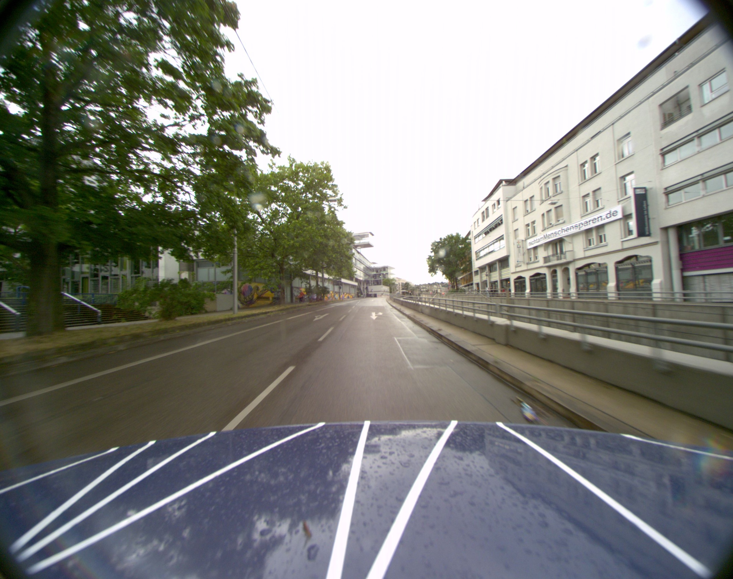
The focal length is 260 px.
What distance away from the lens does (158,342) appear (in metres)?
9.00

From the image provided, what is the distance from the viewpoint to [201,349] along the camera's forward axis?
8324 millimetres

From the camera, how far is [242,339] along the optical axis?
9.69 meters

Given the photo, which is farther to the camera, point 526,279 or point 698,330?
point 526,279

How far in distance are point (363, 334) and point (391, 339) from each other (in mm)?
1543

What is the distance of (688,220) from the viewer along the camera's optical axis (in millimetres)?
18111

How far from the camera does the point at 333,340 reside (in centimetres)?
909

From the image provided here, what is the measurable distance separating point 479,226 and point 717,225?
121 ft

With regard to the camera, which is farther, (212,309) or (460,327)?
(212,309)

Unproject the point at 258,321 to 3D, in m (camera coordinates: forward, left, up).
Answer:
(15.85, 6.73, -1.81)

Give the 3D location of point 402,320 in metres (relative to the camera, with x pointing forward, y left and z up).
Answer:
(14.62, -1.98, -1.59)

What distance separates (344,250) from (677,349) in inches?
1237

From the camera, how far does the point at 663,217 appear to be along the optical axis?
19.6 metres

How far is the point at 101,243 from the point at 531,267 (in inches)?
1650

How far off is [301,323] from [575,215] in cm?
3091

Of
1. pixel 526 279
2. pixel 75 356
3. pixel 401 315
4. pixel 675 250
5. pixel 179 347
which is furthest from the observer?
pixel 526 279

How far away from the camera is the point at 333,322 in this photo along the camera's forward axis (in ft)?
46.9

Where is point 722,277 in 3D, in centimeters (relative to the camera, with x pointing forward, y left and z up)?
(1716, -2366, 97)

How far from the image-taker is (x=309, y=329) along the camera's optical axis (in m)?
12.2

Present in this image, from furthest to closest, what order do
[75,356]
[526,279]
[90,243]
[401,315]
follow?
[526,279] > [401,315] > [90,243] > [75,356]

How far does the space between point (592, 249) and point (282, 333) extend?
30717 millimetres

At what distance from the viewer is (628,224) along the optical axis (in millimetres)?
22531

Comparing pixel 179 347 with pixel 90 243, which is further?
pixel 90 243
